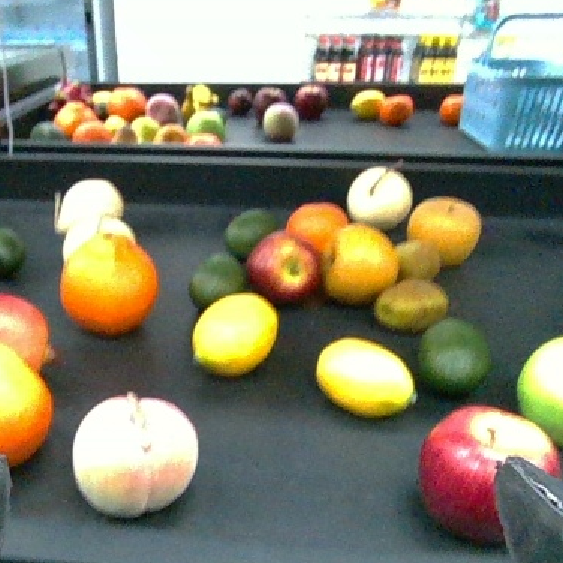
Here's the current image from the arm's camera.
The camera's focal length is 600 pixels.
- the dark green round fruit at (454,355) camera depth: 504 mm
- the bright yellow elongated lemon at (366,378) camera depth: 480 mm
- width across the bright yellow elongated lemon at (366,378): 85 mm
- the dark green round fruit at (454,355) breadth: 57 mm
